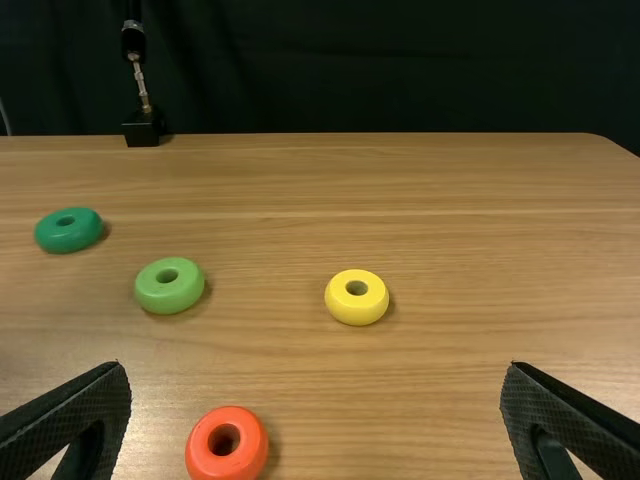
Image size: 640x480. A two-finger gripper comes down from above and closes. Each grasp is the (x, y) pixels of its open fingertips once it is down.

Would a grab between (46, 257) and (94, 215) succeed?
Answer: Yes

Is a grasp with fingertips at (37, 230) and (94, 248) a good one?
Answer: Yes

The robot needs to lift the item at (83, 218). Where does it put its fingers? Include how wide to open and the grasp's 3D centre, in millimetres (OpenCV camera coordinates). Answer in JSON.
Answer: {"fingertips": [[25, 250], [114, 220]], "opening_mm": 80, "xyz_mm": [-237, -7, 379]}

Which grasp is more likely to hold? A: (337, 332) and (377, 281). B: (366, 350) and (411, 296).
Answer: A

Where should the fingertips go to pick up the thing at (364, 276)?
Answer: [[312, 299], [400, 309]]

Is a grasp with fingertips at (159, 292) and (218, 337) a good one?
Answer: No

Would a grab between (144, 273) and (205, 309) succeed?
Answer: Yes

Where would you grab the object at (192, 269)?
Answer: [[123, 306], [216, 278]]

